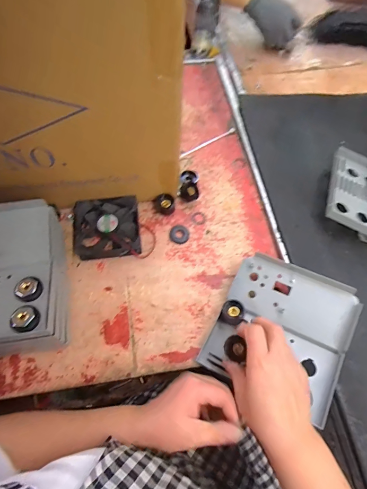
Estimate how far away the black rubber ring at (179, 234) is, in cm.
48.3
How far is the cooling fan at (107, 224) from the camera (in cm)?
47.4
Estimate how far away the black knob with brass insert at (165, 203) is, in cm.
49.6
